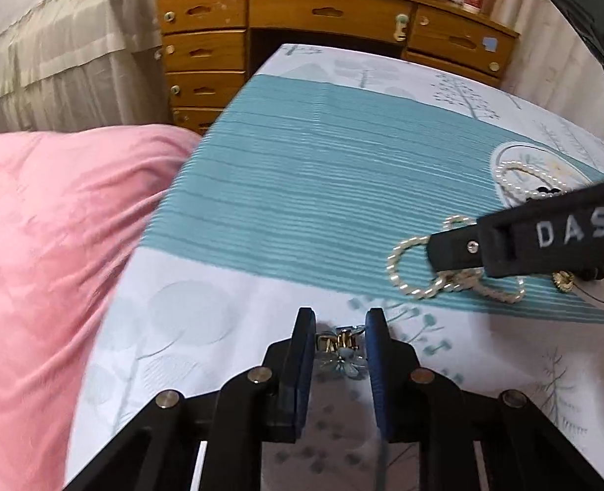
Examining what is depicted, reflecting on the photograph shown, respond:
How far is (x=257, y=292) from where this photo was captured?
5.63 inches

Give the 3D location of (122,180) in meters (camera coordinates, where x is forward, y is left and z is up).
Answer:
(0.364, 0.253, 0.088)

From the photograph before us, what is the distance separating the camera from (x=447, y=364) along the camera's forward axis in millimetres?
121

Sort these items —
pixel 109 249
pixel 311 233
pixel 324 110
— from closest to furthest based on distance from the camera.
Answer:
1. pixel 311 233
2. pixel 324 110
3. pixel 109 249

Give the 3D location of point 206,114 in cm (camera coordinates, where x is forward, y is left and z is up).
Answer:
(103.2, 37.0, 48.7)

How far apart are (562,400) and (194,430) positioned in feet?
0.576

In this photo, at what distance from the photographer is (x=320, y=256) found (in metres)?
0.156

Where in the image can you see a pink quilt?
(26,243)

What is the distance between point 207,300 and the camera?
0.139 m

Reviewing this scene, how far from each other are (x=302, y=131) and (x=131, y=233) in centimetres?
26.2

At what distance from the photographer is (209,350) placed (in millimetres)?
125

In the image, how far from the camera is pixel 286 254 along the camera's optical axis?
15.6 cm

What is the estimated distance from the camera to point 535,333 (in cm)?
12.8

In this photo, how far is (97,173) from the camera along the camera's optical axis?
0.369 meters

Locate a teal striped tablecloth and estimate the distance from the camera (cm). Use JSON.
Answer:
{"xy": [317, 184], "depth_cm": 18.8}

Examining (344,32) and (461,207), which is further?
(344,32)

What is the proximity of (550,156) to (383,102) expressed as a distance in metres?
0.200

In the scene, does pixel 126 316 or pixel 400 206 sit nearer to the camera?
pixel 126 316

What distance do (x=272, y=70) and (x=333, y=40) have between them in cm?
64.3
